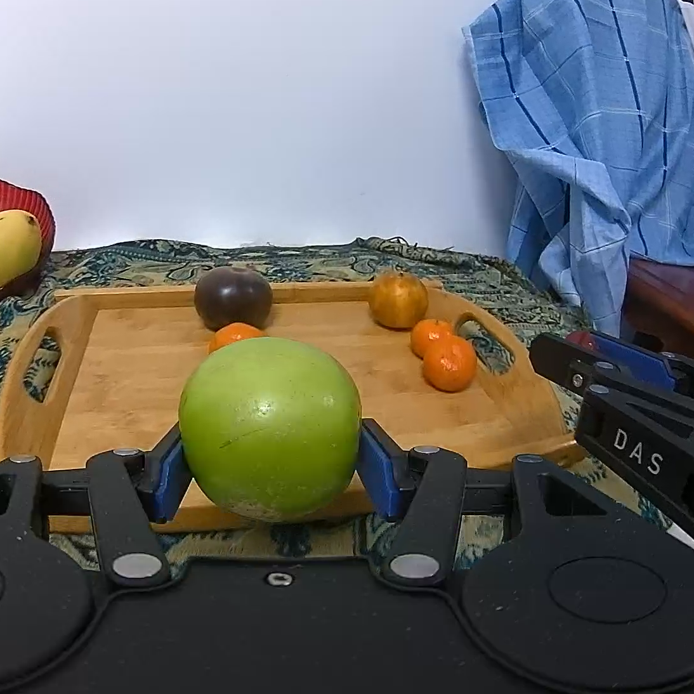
To reach the brownish-yellow fruit at (398,298) starting at the dark purple fruit at (233,296), which would be the wrong way to move in the image, right or left? Left.
To help a person at the camera spot the mango, should I tell them it's right or left of the dark purple fruit at (233,296)? Left.
Would nudging the camera rightward bring the wooden tray at (129,377) closer to the middle of the view? No.
If the robot was trying to centre the mango, did its aim overshoot to the left? No.
